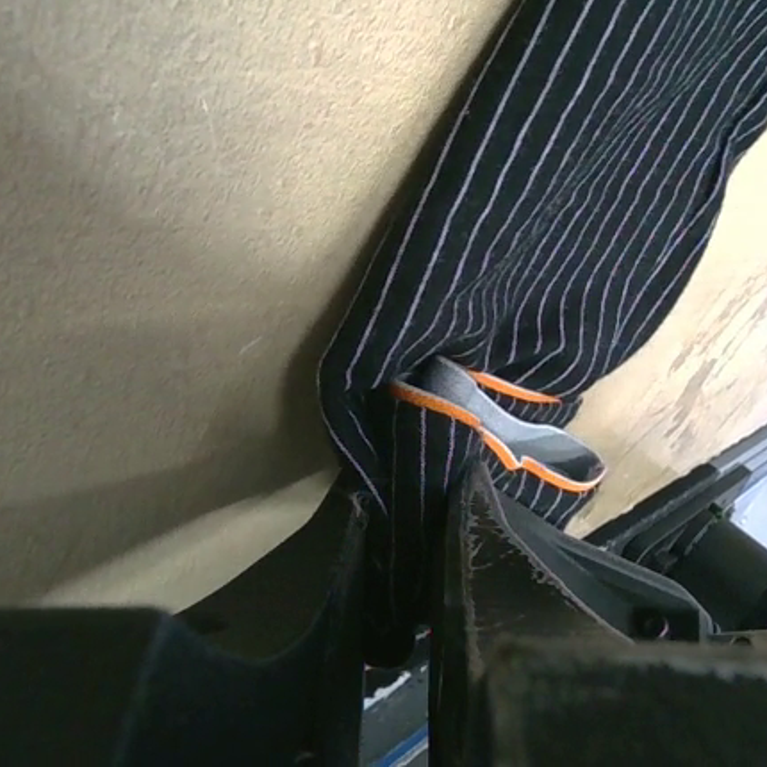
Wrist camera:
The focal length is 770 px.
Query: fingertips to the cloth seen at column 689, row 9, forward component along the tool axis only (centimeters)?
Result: 6.4
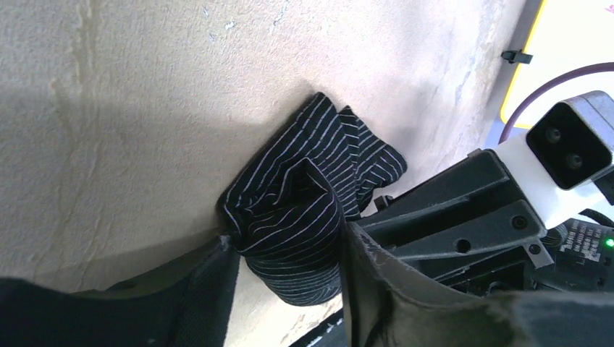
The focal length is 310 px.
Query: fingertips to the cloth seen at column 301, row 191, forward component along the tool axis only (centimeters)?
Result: 1.6
